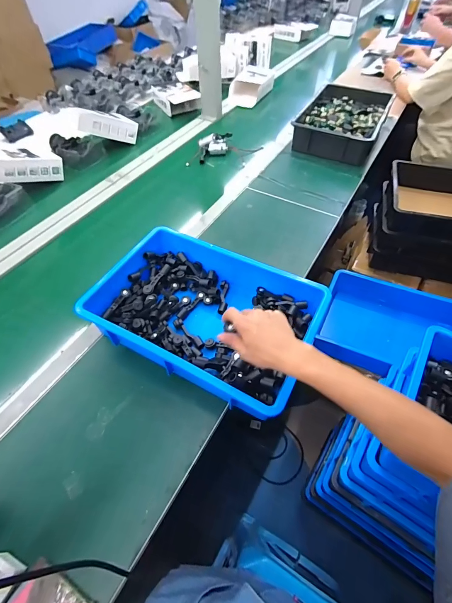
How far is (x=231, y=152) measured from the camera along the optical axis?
1094 millimetres

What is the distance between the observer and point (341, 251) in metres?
1.388

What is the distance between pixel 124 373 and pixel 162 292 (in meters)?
0.185

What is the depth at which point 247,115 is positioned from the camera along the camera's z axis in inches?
54.59

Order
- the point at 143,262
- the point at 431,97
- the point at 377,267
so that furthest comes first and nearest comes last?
1. the point at 431,97
2. the point at 377,267
3. the point at 143,262

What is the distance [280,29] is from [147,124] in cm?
160.2

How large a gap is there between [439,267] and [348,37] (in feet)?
6.595

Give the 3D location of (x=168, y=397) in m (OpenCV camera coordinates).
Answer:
(-0.102, 0.171, 0.539)

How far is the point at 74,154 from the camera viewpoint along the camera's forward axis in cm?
101.8

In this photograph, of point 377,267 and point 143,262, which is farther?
point 377,267

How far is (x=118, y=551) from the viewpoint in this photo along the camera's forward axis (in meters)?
0.408

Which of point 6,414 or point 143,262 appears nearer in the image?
point 6,414

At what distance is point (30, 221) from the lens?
92.6cm

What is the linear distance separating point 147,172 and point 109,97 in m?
0.507

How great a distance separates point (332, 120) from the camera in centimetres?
110.4

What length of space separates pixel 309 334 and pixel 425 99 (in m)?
1.394

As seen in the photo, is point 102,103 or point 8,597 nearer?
point 8,597

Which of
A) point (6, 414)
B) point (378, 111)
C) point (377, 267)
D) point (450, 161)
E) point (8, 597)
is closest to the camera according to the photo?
point (8, 597)

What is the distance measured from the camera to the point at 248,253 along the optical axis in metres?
0.894

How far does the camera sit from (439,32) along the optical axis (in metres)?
1.717

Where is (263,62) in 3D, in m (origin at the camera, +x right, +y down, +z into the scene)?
(0.198, -1.280, 1.607)

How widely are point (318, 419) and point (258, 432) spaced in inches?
9.62

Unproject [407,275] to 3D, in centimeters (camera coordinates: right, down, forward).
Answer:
(61.7, -8.8, 102.3)
